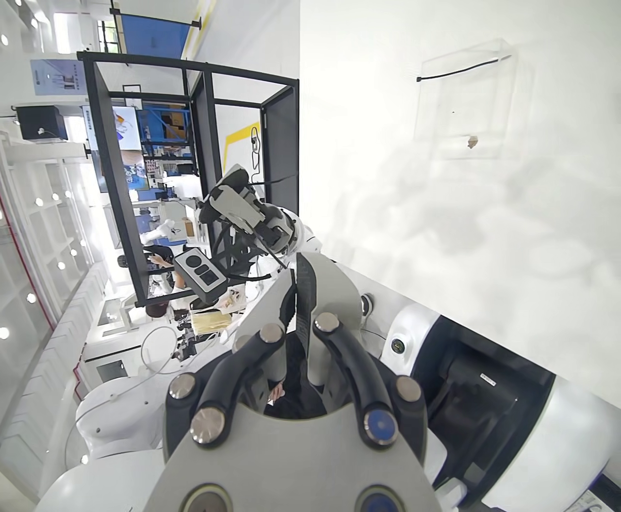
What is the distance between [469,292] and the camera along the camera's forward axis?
1.039 feet

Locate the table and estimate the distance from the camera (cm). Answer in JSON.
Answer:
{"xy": [378, 217], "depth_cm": 43.2}

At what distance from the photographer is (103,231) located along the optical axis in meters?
4.447

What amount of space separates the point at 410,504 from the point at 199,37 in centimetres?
448.0

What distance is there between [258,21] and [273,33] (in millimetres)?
345

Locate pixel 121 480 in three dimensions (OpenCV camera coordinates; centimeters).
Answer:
(-19.9, 25.2, 23.7)

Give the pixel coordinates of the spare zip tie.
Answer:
(457, 72)

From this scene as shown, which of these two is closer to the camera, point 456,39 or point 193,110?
point 456,39

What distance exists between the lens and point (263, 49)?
1769 millimetres

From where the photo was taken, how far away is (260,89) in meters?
1.922

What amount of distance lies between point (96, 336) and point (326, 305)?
543.4 centimetres

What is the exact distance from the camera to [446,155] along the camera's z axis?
0.310 meters

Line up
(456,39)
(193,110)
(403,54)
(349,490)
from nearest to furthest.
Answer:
1. (349,490)
2. (456,39)
3. (403,54)
4. (193,110)

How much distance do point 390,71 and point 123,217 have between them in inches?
31.73

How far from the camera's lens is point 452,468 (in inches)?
24.60

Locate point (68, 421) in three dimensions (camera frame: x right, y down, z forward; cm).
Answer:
(-315.8, 227.9, 291.6)

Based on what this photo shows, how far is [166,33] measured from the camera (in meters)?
2.844

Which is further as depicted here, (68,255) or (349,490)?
(68,255)

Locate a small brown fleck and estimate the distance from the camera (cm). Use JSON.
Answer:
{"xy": [471, 141], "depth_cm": 28.1}

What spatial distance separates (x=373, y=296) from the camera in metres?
1.195
